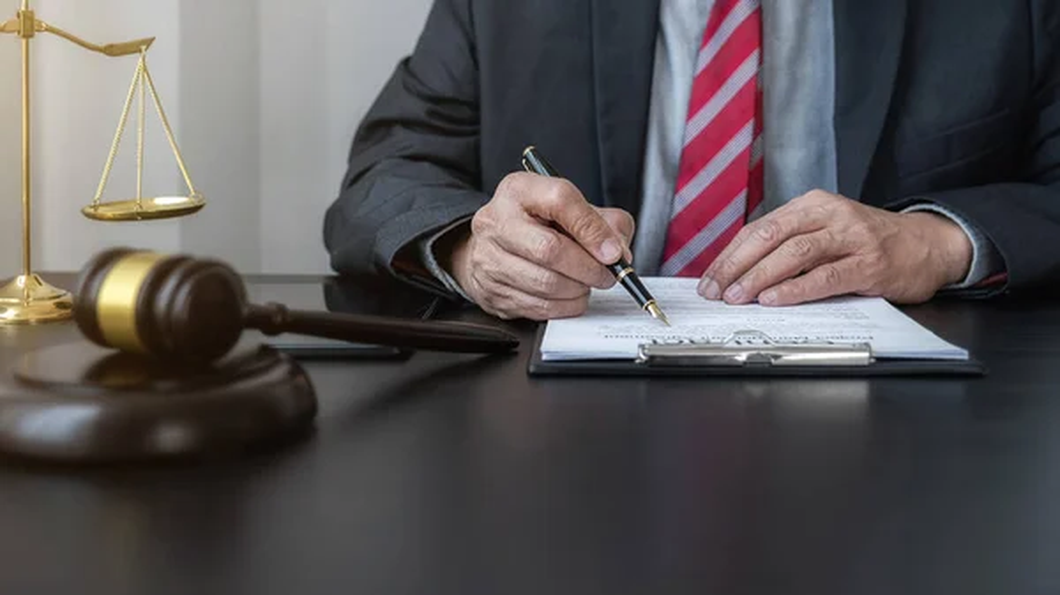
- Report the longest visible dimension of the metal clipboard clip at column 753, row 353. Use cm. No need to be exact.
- Approximately 11 cm.
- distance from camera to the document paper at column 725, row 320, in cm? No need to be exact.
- Estimated at 105 cm.
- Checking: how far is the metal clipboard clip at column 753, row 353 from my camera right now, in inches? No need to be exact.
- Around 38 in.
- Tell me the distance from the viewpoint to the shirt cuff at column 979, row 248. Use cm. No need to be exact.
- Looks like 124 cm.
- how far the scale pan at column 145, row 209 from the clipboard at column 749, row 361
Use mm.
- Estimated: 396 mm.
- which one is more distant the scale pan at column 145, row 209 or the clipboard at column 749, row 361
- The scale pan, it's more distant.
